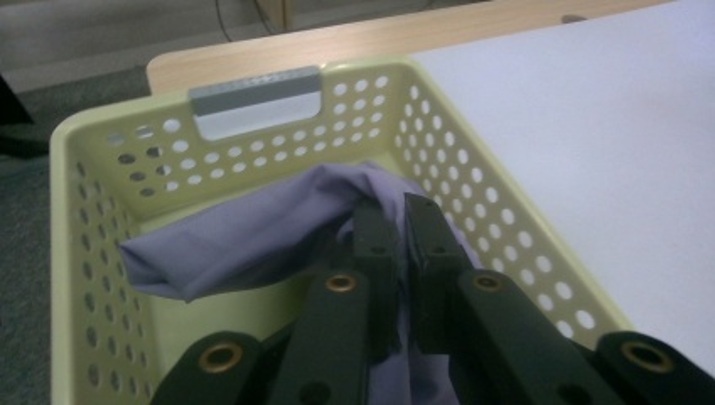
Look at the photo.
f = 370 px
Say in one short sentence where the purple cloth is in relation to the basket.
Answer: The purple cloth is inside the basket, partly held up by the gripper.
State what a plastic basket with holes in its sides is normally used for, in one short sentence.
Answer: It is normally used for holding, storing or carrying things such as laundry.
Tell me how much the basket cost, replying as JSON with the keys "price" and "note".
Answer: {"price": null, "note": "The price can't be told from the photo."}
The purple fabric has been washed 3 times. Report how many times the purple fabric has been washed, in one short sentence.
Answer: The purple fabric has been washed 3 times.
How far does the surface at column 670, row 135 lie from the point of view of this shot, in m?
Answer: around 0.360 metres
